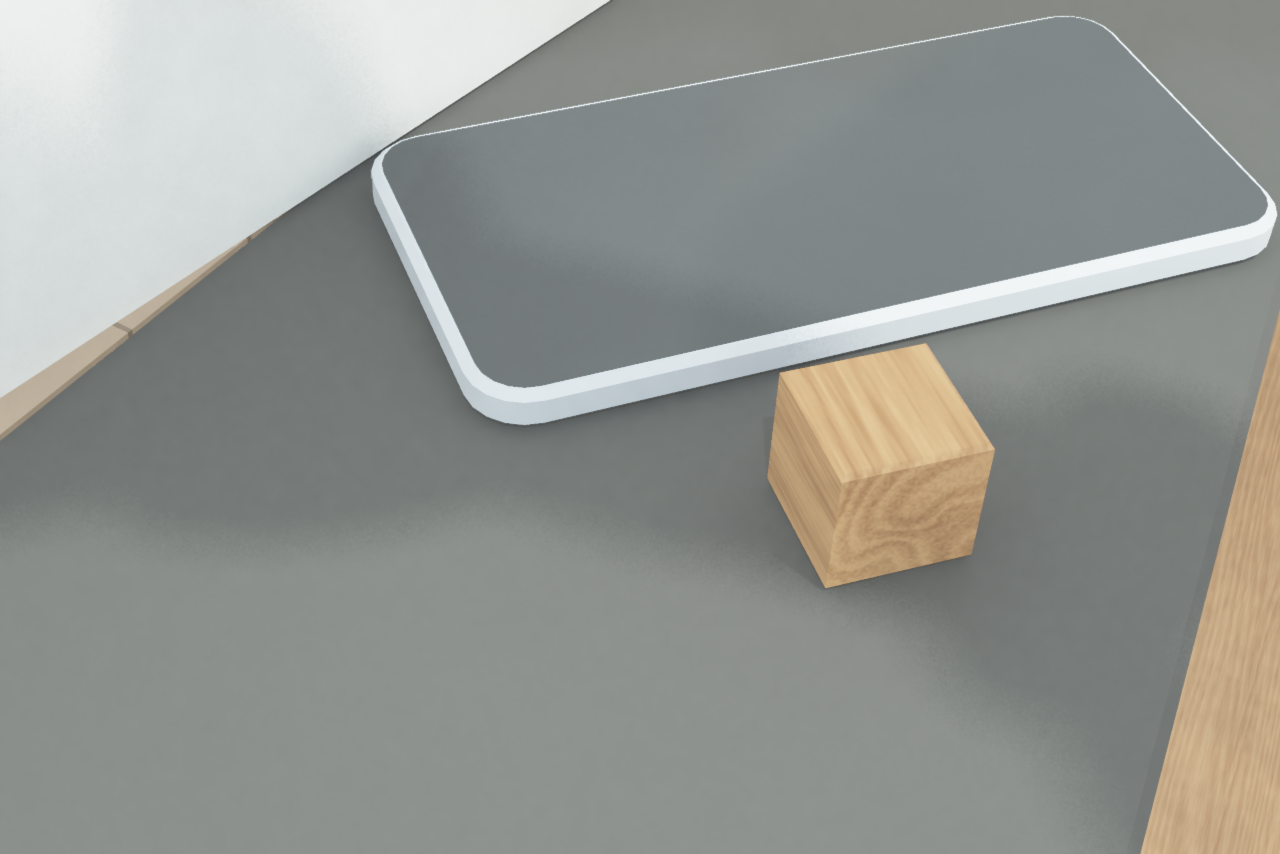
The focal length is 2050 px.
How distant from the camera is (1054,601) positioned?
0.318 meters

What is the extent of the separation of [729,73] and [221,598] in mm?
167

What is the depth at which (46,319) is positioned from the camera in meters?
0.340

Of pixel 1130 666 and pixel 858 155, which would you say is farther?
pixel 858 155

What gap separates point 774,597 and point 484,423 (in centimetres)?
6.0

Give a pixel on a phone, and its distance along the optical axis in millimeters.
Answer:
(803, 213), 373 millimeters

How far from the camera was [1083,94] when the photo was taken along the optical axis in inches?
15.92

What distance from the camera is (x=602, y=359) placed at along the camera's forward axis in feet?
1.123

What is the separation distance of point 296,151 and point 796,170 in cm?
9.2

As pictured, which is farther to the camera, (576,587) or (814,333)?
(814,333)

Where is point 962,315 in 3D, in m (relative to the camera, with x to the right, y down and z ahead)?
(0.057, -0.020, 0.361)

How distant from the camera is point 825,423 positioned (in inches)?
12.16

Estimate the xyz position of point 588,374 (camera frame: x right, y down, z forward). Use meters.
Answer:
(-0.009, -0.009, 0.339)

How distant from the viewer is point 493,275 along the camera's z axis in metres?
0.357

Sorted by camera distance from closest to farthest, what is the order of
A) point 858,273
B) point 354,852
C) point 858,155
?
point 354,852, point 858,273, point 858,155

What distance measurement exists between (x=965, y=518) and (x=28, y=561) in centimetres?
14.5

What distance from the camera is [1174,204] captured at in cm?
38.0

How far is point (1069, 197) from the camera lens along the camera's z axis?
14.95 inches
